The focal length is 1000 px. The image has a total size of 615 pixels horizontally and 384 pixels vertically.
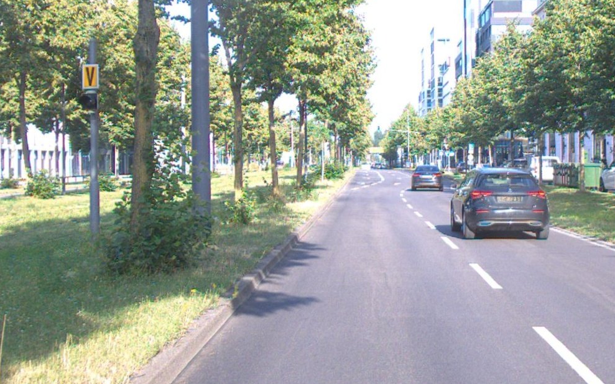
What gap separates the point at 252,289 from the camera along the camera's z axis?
11907 mm

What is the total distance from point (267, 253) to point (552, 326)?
6.71 meters

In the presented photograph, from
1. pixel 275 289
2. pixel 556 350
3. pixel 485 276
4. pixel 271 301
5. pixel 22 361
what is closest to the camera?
pixel 22 361

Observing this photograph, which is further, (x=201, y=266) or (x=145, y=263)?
(x=201, y=266)

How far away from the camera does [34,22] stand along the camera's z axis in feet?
135

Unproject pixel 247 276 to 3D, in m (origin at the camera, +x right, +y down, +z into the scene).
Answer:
(-0.74, 1.00, 12.71)

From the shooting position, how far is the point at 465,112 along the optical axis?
73919 millimetres

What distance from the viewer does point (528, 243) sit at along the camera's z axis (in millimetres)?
19683

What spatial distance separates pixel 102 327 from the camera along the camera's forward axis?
28.6 ft

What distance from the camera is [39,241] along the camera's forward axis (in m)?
20.4

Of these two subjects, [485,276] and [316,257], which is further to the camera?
[316,257]

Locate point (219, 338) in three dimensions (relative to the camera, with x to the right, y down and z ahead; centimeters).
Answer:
(-78, 126, 919)

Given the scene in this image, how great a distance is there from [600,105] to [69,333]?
1085 inches

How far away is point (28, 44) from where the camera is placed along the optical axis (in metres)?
42.8

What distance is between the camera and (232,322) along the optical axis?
9.96 meters

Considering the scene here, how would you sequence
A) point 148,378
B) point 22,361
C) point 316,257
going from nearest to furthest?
1. point 148,378
2. point 22,361
3. point 316,257

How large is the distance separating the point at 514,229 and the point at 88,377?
46.2ft

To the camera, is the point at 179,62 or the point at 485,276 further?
the point at 179,62

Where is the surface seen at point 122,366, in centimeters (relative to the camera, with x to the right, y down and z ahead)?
(-124, 112, 695)

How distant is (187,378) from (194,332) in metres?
1.21

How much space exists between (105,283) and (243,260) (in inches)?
111

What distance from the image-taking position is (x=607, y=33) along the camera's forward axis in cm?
2959

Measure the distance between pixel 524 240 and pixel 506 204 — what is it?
1.44 metres
